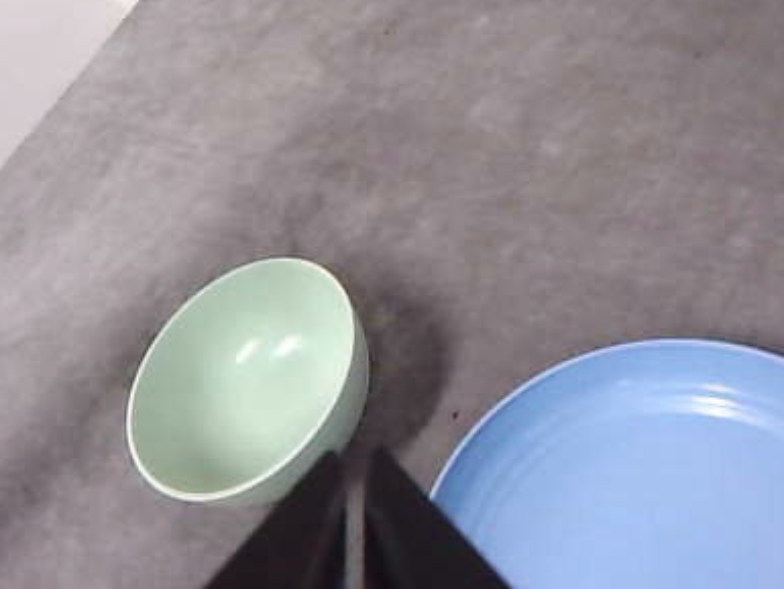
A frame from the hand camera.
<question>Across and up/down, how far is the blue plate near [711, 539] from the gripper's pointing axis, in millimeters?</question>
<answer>right by 139; down by 157</answer>
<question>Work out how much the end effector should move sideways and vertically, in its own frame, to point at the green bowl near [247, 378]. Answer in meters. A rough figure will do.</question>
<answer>left by 0.06; down by 0.18</answer>
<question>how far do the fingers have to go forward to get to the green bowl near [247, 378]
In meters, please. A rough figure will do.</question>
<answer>0.36</answer>
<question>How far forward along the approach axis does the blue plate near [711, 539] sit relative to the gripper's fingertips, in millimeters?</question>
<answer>188</answer>
